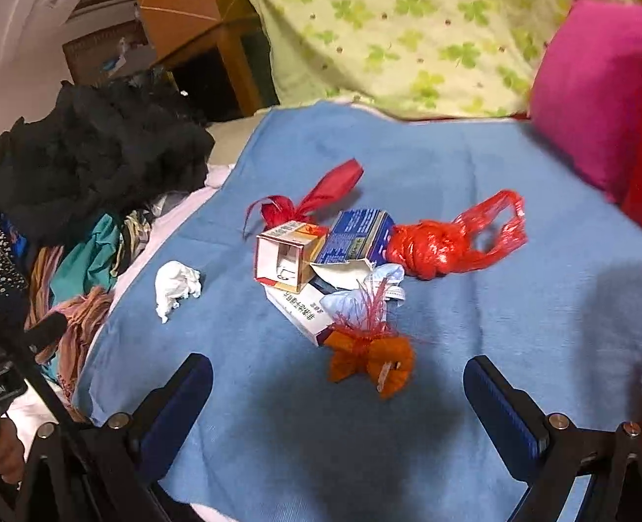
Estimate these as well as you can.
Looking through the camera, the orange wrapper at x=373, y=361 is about 22.0 centimeters away.
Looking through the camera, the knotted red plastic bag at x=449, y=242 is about 26.3 centimeters away.
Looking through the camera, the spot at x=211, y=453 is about 21.6 centimeters away.
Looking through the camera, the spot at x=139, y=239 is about 59.0 centimeters away.
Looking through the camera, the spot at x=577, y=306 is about 20.3 centimeters away.
